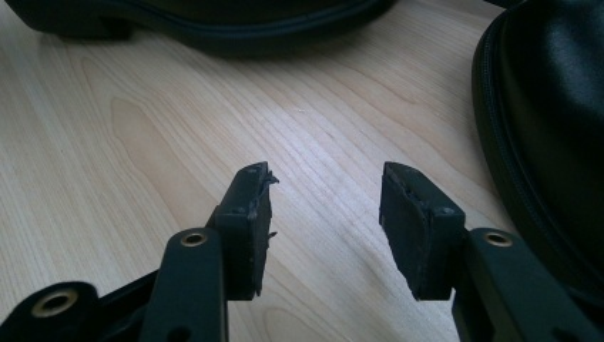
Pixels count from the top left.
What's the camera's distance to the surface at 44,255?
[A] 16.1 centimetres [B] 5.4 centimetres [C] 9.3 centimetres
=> A
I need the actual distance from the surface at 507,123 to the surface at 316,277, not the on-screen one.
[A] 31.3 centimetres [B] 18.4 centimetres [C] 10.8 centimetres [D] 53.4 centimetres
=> C
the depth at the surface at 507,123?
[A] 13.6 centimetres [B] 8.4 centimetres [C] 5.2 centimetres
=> A
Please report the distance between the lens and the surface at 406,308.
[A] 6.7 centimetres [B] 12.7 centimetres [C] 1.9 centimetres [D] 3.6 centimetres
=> B
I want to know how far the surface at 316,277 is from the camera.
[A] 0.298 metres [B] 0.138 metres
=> B
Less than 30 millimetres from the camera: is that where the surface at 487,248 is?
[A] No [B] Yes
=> A
